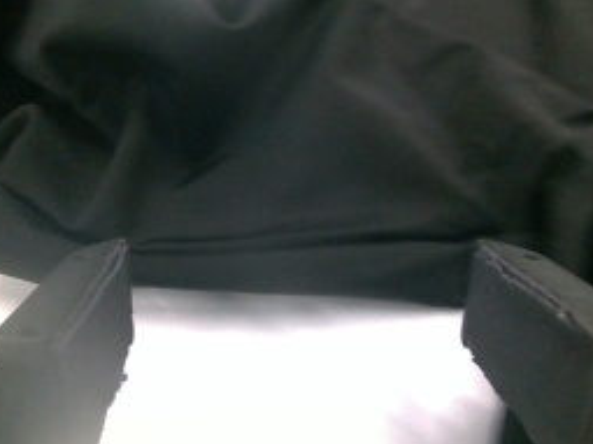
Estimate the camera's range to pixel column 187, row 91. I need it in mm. 150 millimeters
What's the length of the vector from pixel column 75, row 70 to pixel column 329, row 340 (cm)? 10.6 centimeters
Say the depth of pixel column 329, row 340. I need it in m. 0.135 meters
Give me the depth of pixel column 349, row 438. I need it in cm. 12.0 centimeters
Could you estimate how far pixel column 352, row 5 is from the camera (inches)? 6.5 inches
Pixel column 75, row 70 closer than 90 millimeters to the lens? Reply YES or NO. NO
